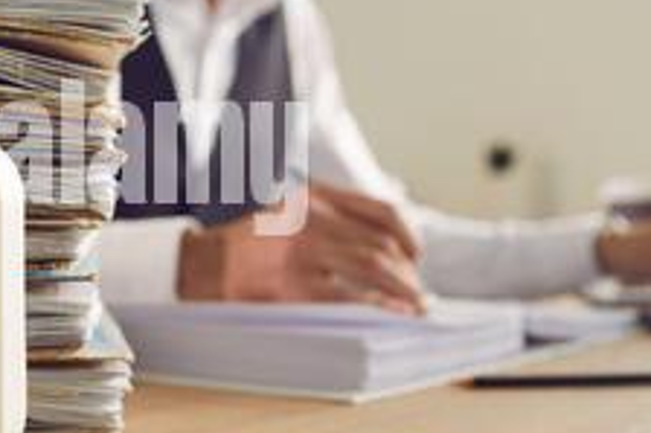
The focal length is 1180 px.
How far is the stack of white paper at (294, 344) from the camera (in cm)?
74.2
